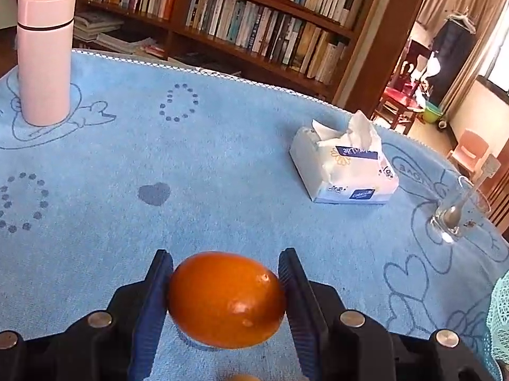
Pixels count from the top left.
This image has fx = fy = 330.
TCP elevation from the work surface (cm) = 11.7
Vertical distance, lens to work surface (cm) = 22.5
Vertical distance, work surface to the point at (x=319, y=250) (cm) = 0.0
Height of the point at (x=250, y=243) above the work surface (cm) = 0.0
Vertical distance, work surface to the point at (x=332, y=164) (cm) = 4.1
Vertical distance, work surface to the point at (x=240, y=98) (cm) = 2.0
